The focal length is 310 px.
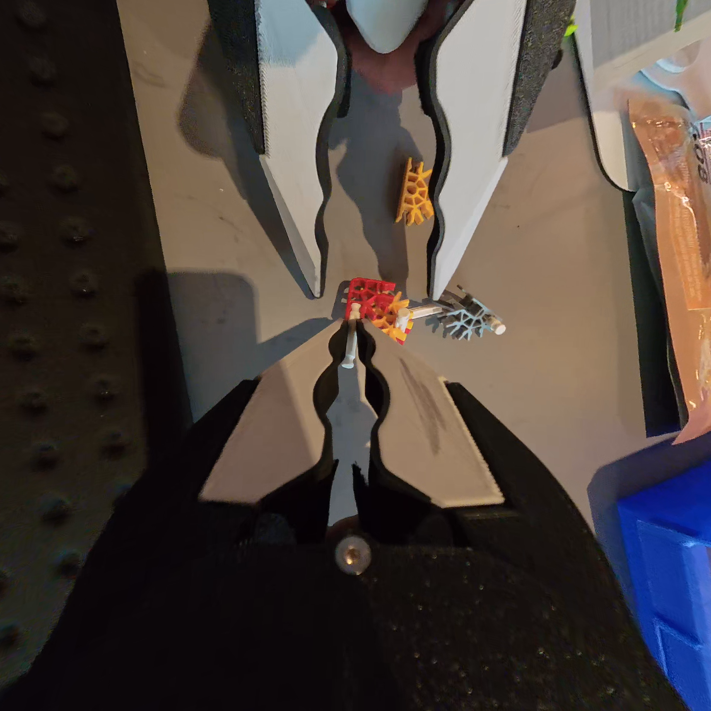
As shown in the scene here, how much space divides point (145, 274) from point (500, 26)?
15.6 centimetres

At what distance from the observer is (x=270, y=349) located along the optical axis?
166 mm

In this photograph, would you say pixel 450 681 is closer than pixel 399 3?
Yes

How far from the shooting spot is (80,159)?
0.422ft

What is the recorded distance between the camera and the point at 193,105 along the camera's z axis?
160mm

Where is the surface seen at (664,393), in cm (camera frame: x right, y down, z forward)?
(23.7, 2.9, 23.9)

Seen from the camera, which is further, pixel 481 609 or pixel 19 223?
pixel 19 223

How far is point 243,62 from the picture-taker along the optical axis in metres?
0.10

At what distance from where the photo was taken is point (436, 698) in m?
0.04

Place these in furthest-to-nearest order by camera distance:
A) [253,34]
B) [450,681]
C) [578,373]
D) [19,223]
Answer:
[578,373]
[19,223]
[253,34]
[450,681]

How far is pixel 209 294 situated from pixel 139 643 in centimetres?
14.4

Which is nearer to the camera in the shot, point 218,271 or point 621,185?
point 218,271

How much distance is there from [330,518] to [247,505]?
0.408ft

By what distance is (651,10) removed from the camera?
0.499 feet

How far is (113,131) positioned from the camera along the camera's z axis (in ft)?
0.45

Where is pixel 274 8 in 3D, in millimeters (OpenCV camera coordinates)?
(-23, -99, 89)

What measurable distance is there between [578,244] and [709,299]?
4.02 inches

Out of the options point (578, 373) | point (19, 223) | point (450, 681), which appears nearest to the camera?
point (450, 681)

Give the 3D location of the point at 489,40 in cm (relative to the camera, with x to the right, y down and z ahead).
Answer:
(3.9, -9.2, 9.2)

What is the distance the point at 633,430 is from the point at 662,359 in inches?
2.45

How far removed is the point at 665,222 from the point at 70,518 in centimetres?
37.7

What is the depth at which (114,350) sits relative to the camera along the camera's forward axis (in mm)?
130

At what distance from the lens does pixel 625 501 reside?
21.8cm
